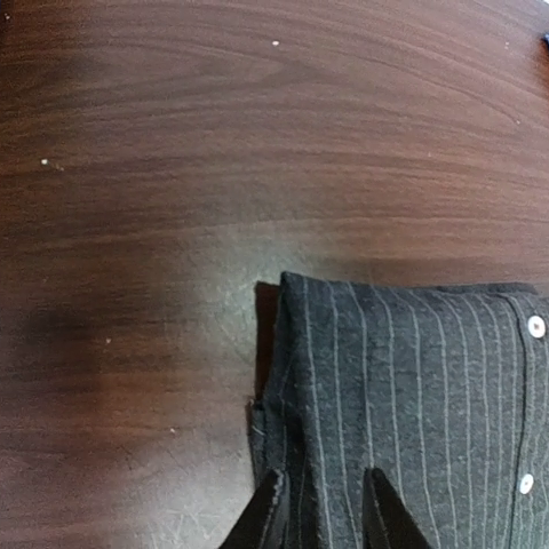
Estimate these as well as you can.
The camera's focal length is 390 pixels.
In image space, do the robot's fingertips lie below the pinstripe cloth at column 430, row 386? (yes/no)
yes
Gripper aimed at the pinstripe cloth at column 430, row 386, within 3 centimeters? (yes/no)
no
